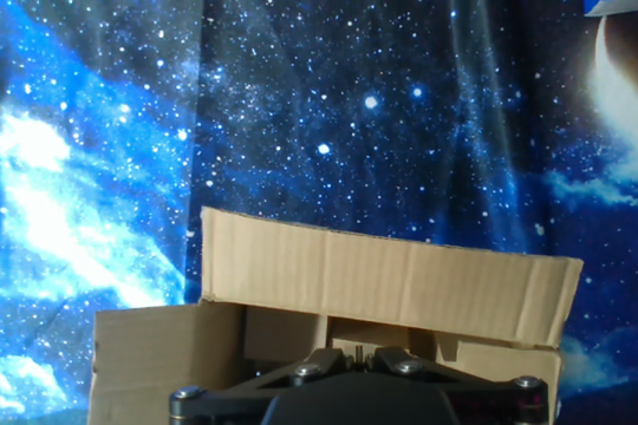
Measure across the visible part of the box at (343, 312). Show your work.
True span ≈ 24.5 cm
Endpoints: (96, 318), (569, 307)
Span in pixels = √((569 − 96)² + (318 − 307)²) = 473 px
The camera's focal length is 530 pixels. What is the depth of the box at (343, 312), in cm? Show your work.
Distance = focal length × true span / span in pixels = 530 × 24.5 / 473 = 27.5 cm
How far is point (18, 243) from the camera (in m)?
0.454
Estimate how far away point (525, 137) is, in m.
0.414
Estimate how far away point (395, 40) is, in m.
0.416
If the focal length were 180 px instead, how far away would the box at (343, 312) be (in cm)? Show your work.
Distance = focal length × true span / span in pixels = 180 × 24.5 / 473 = 9.3 cm
